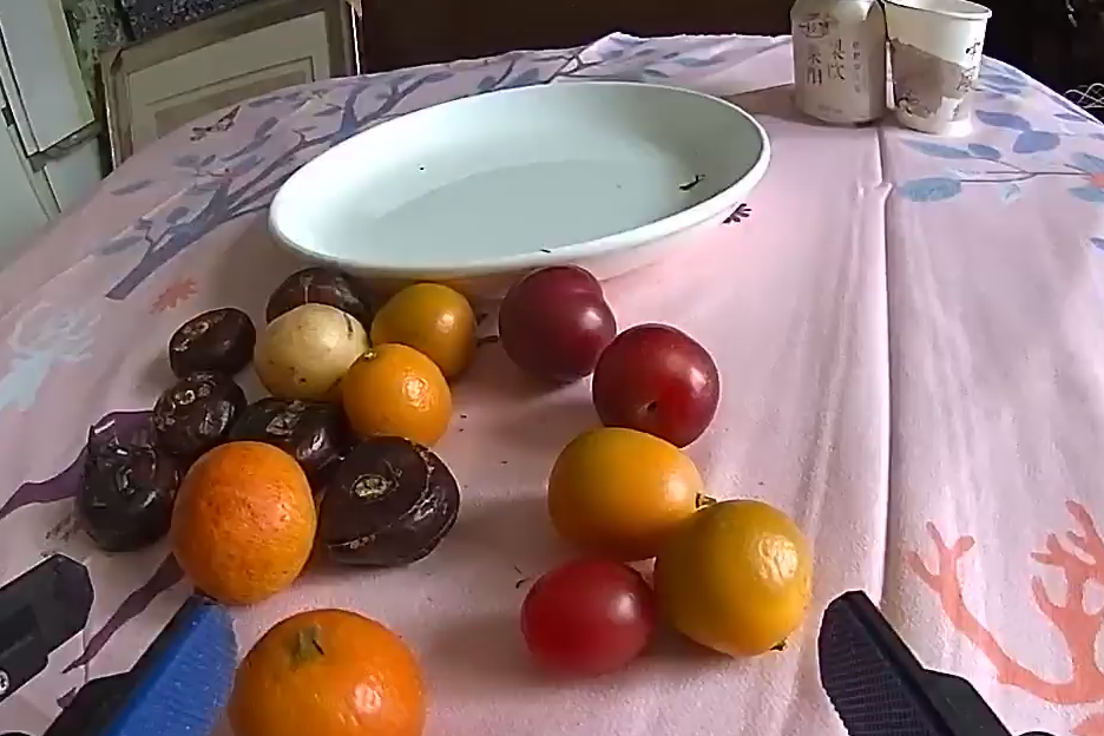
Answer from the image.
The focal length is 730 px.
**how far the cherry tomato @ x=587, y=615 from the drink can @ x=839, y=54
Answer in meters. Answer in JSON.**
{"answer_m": 0.396}

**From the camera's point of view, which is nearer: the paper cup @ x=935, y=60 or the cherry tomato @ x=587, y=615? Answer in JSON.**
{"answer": "cherry tomato"}

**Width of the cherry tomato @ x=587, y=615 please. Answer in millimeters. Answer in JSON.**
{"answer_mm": 31}

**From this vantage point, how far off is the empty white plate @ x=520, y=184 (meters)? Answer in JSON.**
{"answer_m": 0.390}

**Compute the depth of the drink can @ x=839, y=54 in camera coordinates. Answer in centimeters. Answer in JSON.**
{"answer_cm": 39.1}

